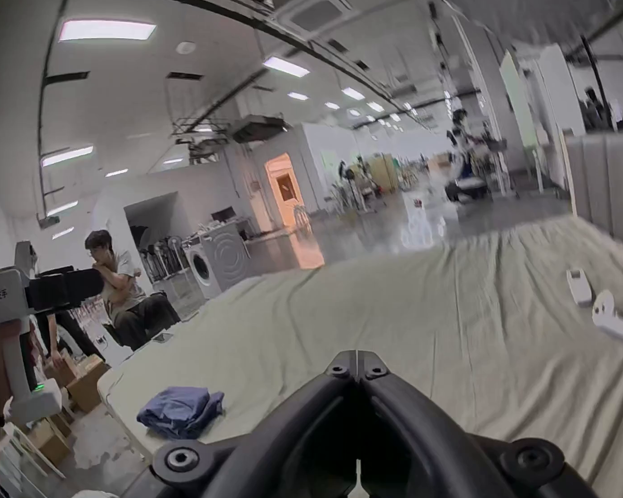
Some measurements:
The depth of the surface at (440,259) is 0.90m.
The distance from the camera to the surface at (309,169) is 7.45m.
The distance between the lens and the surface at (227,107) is 7.37m.
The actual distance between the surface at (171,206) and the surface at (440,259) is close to 8.53m.
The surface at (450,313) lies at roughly 0.58m from the camera.
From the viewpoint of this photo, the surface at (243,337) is 0.87m away.
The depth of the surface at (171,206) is 7.59m.
